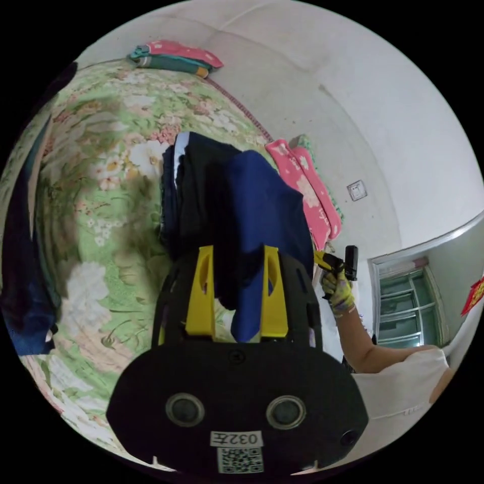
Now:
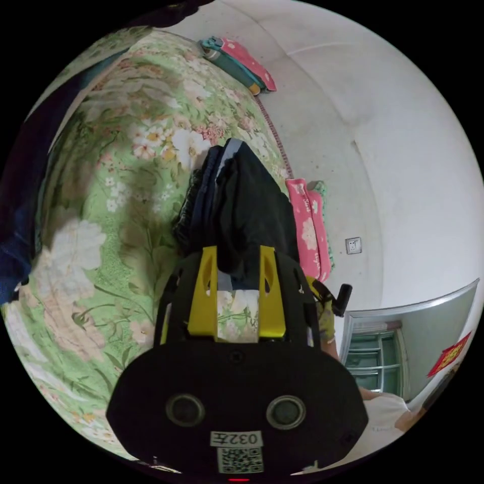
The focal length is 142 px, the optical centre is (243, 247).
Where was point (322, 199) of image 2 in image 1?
[309, 153]
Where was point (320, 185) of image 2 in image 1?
[303, 139]
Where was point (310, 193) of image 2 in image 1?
[295, 150]
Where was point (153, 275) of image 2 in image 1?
[153, 284]
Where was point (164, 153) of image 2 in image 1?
[127, 175]
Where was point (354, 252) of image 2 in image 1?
[359, 197]
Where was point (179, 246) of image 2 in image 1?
[168, 251]
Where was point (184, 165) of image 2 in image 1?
[149, 175]
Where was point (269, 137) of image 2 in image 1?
[233, 111]
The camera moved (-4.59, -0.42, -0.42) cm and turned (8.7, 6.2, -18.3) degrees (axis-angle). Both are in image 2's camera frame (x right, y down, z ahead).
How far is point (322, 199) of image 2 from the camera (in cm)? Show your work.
Match in image 1: (309, 153)
Lens distortion: too large to triangulate
Depth by eye ≈ 69.4 cm
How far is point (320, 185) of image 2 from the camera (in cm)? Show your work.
Match in image 1: (303, 139)
Lens distortion: too large to triangulate
Depth by eye ≈ 69.3 cm
